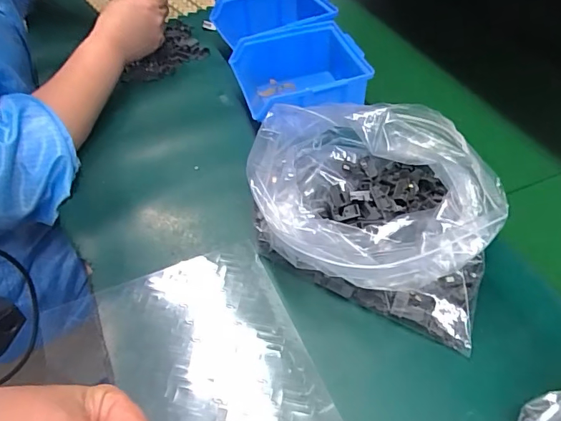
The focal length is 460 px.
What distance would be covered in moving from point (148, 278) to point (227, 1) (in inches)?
15.81

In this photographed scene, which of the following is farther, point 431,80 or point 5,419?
point 431,80

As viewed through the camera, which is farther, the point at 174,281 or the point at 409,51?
the point at 409,51

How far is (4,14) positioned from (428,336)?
55.2cm

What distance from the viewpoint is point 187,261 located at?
403mm

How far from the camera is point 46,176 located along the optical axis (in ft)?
1.444

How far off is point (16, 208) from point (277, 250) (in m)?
0.256

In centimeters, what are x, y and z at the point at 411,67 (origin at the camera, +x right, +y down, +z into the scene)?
(17.6, -19.2, 61.7)

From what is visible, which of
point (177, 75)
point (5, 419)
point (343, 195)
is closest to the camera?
point (5, 419)

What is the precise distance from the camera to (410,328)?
13.90 inches

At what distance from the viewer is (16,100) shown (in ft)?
1.426

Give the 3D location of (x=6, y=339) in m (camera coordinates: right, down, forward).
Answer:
(-0.172, 0.080, 0.288)

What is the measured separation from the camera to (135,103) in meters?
0.553

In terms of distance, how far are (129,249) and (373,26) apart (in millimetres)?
494

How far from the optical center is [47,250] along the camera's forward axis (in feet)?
2.057

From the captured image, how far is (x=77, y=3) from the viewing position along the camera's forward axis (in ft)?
2.429

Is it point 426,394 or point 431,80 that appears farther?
point 431,80

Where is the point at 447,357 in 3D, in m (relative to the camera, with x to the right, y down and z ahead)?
(0.123, 0.108, 0.338)

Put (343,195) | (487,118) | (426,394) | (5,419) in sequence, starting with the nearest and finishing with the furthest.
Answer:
(5,419) → (426,394) → (343,195) → (487,118)

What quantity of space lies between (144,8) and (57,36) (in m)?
0.199

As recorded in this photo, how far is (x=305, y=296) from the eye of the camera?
38.3 centimetres

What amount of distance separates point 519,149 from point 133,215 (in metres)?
0.411

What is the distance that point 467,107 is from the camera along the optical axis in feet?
1.823
